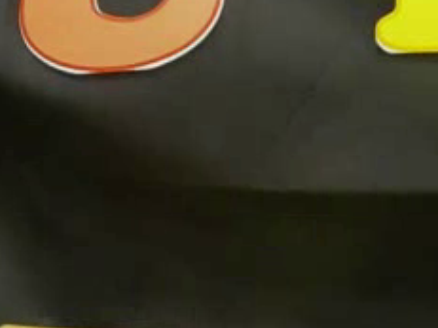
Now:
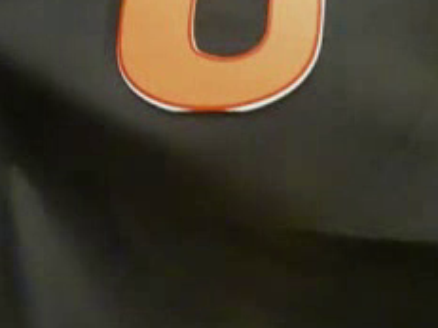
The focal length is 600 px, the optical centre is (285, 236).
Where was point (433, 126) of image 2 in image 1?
[340, 75]
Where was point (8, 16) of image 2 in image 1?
out of view
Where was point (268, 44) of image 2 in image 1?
[170, 2]
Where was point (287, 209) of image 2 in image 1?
[194, 167]
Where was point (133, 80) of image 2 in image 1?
[36, 46]
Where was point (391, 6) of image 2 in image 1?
out of view
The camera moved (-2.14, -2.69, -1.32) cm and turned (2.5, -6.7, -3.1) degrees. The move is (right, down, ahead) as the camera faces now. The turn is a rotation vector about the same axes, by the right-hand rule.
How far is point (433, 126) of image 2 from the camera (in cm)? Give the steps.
In image 1: (340, 75)
Lens distortion: too large to triangulate
Estimated depth ~ 61.4 cm
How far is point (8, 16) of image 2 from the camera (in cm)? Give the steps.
In image 1: out of view, so can't triangulate
Estimated depth ~ 72.4 cm
